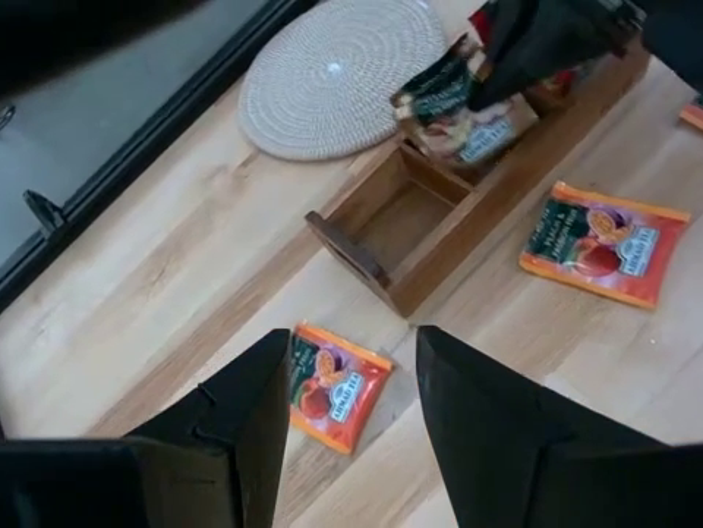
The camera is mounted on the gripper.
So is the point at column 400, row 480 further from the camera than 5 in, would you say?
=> yes
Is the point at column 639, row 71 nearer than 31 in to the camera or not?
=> yes
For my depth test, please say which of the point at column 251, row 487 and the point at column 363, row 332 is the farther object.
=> Farther: the point at column 363, row 332
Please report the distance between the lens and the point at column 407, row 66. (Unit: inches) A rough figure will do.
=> I'd estimate 16 in.
